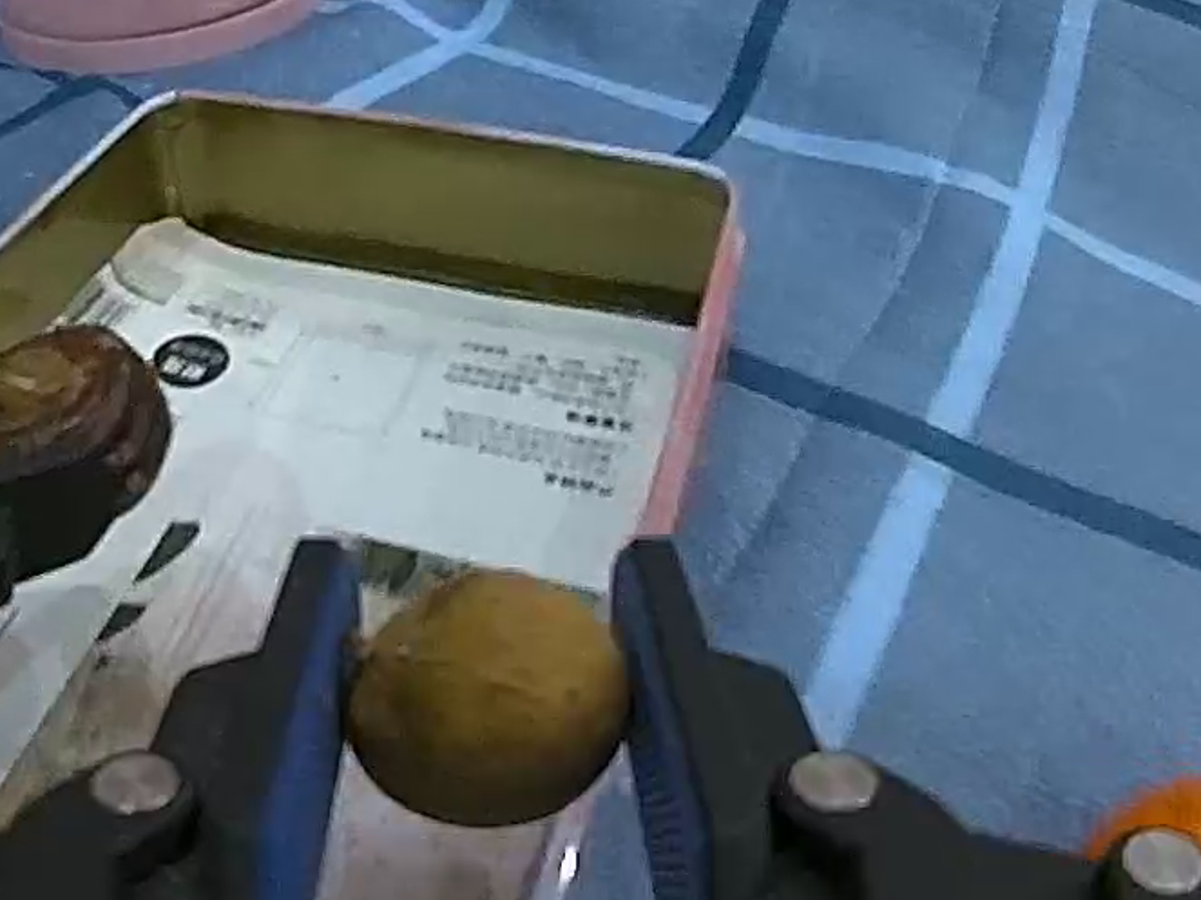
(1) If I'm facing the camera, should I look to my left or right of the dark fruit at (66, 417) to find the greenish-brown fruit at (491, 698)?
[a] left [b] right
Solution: a
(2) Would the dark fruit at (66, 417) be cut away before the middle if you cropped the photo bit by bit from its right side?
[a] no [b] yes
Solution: a
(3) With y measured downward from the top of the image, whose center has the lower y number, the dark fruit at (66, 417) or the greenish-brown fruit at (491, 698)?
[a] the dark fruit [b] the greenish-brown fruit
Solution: a
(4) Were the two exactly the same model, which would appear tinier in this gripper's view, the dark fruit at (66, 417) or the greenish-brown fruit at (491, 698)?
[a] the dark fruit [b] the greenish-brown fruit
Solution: a
